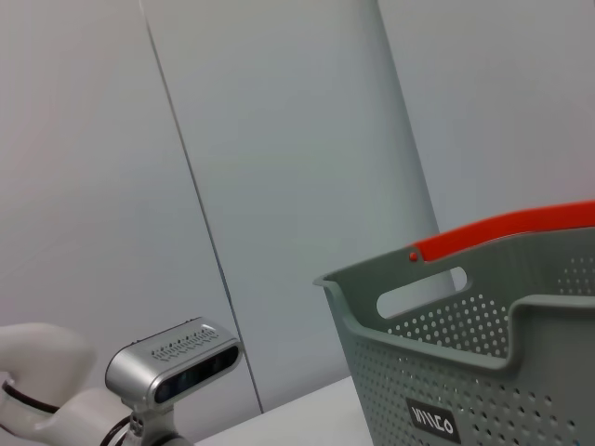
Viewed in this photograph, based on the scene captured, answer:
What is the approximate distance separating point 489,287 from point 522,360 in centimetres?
33.9

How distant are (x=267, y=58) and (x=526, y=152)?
396 millimetres

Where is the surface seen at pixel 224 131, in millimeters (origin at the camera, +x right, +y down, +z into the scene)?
(-117, -137, 826)

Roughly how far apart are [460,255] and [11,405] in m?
0.441

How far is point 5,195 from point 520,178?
655 millimetres

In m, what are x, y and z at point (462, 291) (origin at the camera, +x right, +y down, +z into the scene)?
(0.168, 0.071, 0.602)

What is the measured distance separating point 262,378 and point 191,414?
11.1 cm

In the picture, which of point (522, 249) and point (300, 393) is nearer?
point (522, 249)

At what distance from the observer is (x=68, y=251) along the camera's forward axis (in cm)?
75.1

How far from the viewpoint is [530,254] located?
594 millimetres

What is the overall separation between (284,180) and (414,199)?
22.4 cm

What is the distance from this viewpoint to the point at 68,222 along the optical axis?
0.752 meters

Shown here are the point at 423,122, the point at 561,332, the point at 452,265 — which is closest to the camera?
the point at 561,332

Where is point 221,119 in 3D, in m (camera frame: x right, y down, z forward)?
(-0.121, -0.154, 0.825)

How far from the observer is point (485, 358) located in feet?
0.998

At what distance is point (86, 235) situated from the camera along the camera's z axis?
760 millimetres

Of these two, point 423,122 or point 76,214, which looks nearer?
point 76,214

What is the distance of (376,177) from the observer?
90.6 centimetres

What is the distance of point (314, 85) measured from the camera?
872 millimetres

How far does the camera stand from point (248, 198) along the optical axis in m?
0.837

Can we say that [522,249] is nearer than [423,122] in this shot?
Yes

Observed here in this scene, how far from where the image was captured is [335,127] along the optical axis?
88.4 centimetres

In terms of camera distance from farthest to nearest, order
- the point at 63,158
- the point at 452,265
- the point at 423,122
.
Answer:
the point at 423,122 → the point at 63,158 → the point at 452,265
